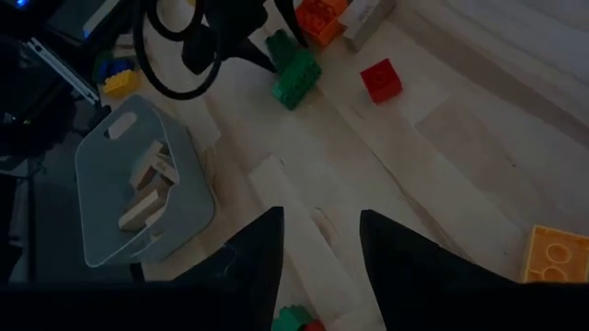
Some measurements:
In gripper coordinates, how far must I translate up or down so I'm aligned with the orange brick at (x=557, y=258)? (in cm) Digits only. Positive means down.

7.4

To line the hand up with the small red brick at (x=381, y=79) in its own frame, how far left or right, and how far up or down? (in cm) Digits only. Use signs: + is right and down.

[7.4, -3.3]

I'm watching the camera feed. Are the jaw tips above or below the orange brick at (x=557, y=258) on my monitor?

above

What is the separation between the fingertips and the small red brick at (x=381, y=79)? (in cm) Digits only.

23.3

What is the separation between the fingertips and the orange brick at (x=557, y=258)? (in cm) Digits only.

19.6

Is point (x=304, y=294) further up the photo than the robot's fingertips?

no

